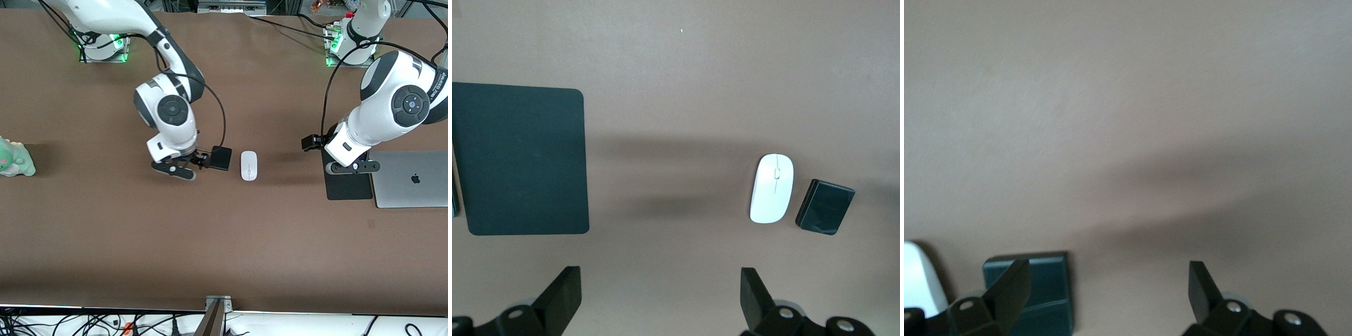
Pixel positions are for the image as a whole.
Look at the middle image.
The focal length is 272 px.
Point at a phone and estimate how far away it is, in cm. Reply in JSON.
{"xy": [826, 206], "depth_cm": 43.7}
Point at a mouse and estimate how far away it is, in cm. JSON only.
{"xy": [773, 188], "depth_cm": 40.0}
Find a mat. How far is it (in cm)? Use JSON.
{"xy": [521, 157], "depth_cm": 35.8}
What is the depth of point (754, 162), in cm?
40.8
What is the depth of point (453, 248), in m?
0.38
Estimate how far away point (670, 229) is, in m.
0.42
